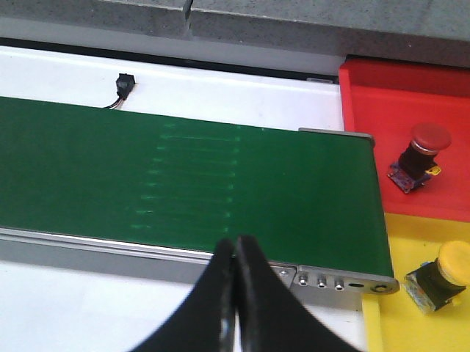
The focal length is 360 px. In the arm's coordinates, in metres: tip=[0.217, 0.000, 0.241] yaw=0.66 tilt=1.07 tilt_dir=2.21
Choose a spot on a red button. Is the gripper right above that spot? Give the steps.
Red button: pixel (429, 136)
Spot straight below the gripper: below the image
Gap right in the image ~ 0.199 m
Gap up in the image ~ 0.210 m
Image right, in the arm's axes = (cos(yaw), sin(yaw)) = (cos(0.66), sin(0.66)) = (0.790, 0.613)
Image up, in the arm's axes = (-sin(yaw), cos(yaw)) = (-0.613, 0.790)
Move = gap right * image right + gap up * image up = 0.199 * (0.790, 0.613) + 0.210 * (-0.613, 0.790) = (0.028, 0.288) m
New position = tip + move = (0.217, 0.000) + (0.028, 0.288) = (0.245, 0.288) m
Distance to move = sqrt(0.028**2 + 0.288**2) = 0.289 m
Lined up (within 0.02 m)? 0.289 >= 0.02, so no
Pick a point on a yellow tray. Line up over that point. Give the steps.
Yellow tray: pixel (397, 326)
Spot straight below the gripper: below the image
Gap right in the image ~ 0.148 m
Gap up in the image ~ 0.051 m
Image right, in the arm's axes = (cos(yaw), sin(yaw)) = (cos(0.66), sin(0.66)) = (0.790, 0.613)
Image up, in the arm's axes = (-sin(yaw), cos(yaw)) = (-0.613, 0.790)
Move = gap right * image right + gap up * image up = 0.148 * (0.790, 0.613) + 0.051 * (-0.613, 0.790) = (0.086, 0.131) m
New position = tip + move = (0.217, 0.000) + (0.086, 0.131) = (0.303, 0.131) m
Distance to move = sqrt(0.086**2 + 0.131**2) = 0.157 m
Lined up before the move (within 0.02 m)? 0.157 >= 0.02, so no
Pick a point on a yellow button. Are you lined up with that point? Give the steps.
Yellow button: pixel (454, 252)
Spot straight below the gripper: below the image
Gap right in the image ~ 0.178 m
Gap up in the image ~ 0.086 m
Image right, in the arm's axes = (cos(yaw), sin(yaw)) = (cos(0.66), sin(0.66)) = (0.790, 0.613)
Image up, in the arm's axes = (-sin(yaw), cos(yaw)) = (-0.613, 0.790)
Move = gap right * image right + gap up * image up = 0.178 * (0.790, 0.613) + 0.086 * (-0.613, 0.790) = (0.088, 0.177) m
New position = tip + move = (0.217, 0.000) + (0.088, 0.177) = (0.305, 0.177) m
Distance to move = sqrt(0.088**2 + 0.177**2) = 0.198 m
Lined up (within 0.02 m)? 0.198 >= 0.02, so no
